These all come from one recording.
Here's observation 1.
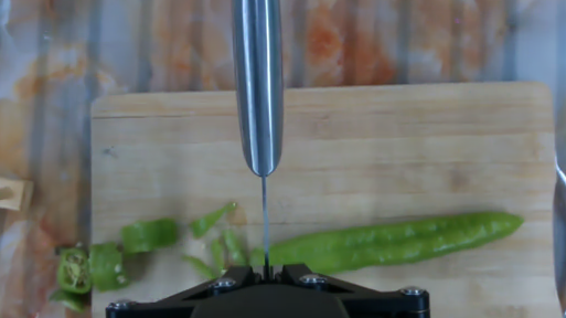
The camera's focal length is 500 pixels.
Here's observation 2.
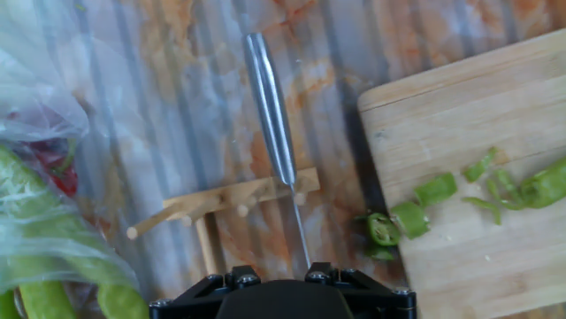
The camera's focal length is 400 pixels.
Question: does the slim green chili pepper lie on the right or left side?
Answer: Right.

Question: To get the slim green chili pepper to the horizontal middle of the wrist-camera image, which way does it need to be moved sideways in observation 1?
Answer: Right.

